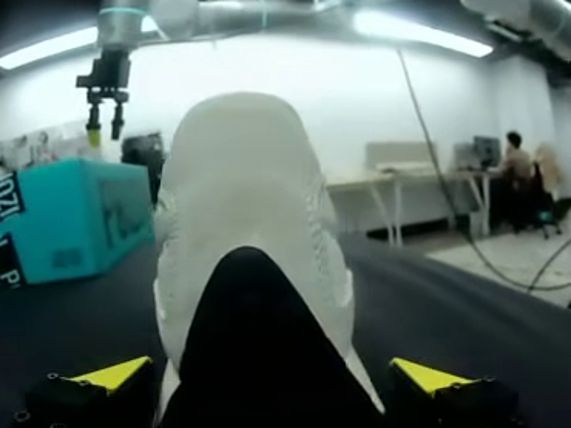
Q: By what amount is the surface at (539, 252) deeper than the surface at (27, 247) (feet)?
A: The depth of the surface at (539, 252) minus the depth of the surface at (27, 247) comes out to 7.3 ft.
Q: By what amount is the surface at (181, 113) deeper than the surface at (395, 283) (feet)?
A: The depth of the surface at (181, 113) minus the depth of the surface at (395, 283) comes out to 8.8 ft.
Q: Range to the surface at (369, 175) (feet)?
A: The estimated depth of the surface at (369, 175) from the camera is 10.2 ft.
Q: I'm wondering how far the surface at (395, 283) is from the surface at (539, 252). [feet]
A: As the crow flies, the surface at (539, 252) to the surface at (395, 283) is 11.3 ft.
